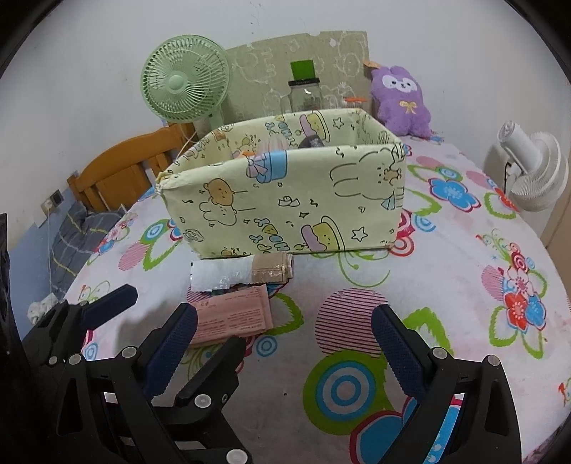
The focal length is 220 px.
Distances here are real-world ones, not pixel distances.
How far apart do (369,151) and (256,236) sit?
4.35 inches

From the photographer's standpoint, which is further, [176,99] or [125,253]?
[176,99]

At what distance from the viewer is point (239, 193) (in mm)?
151

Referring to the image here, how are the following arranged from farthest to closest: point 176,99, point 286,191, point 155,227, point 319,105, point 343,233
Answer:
point 319,105 → point 176,99 → point 155,227 → point 343,233 → point 286,191

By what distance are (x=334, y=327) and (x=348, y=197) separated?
0.303 ft

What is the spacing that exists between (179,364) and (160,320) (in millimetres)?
53

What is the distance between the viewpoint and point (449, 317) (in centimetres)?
12.3

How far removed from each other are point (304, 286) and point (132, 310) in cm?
18.1

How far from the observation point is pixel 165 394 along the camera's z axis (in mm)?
119

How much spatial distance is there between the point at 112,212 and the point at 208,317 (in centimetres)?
97.8

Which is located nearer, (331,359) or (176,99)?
(331,359)

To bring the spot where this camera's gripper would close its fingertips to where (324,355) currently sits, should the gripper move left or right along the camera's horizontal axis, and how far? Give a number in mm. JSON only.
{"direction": "right", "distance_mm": 26}

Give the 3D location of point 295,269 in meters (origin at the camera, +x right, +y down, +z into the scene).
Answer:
(0.010, 0.022, 0.189)

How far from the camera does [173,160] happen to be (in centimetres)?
68.9

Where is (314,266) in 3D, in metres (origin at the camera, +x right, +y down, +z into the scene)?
(0.026, 0.018, 0.187)

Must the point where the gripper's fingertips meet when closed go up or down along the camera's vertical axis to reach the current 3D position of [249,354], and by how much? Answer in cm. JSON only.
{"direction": "down", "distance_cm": 4.1}

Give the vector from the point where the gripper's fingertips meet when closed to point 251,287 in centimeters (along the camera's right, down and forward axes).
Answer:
(-2.6, -0.2, 4.2)

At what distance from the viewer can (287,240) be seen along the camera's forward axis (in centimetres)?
18.3

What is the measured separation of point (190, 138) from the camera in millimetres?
595

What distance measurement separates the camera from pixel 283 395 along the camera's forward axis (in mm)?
114

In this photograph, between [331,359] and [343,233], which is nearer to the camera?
[331,359]

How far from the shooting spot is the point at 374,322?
0.105 meters

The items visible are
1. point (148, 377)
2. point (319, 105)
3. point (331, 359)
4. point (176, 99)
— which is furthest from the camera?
point (319, 105)

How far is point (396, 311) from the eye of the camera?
14.0 centimetres

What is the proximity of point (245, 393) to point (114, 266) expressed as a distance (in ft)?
0.860

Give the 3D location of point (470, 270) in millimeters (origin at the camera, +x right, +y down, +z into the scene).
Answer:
(168, 23, 144)

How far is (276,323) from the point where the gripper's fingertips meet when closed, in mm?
34
